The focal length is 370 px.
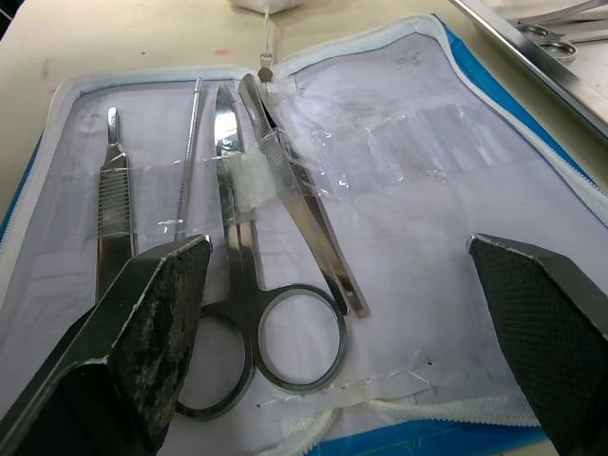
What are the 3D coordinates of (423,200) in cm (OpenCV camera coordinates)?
(3.7, -0.8, 11.5)

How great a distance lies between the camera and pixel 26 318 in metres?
0.097

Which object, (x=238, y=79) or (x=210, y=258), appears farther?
(x=238, y=79)

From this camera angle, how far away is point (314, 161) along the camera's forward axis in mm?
126

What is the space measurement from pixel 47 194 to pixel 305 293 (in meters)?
0.094

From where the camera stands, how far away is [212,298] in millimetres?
101

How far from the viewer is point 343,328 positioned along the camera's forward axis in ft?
0.306

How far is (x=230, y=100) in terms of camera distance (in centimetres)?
15.0

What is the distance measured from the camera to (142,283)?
0.213ft

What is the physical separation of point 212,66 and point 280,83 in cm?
3.2

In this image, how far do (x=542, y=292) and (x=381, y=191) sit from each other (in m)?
0.058

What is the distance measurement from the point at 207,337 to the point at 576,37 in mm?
206

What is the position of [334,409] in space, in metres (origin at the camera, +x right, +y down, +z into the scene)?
(0.007, 0.040, 0.082)

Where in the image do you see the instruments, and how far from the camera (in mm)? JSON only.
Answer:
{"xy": [242, 256], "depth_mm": 107}

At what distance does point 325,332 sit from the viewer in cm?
9.3

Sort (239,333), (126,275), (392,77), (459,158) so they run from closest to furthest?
1. (126,275)
2. (239,333)
3. (459,158)
4. (392,77)

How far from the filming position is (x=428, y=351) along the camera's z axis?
8.8 centimetres

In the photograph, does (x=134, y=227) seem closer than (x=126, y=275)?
No
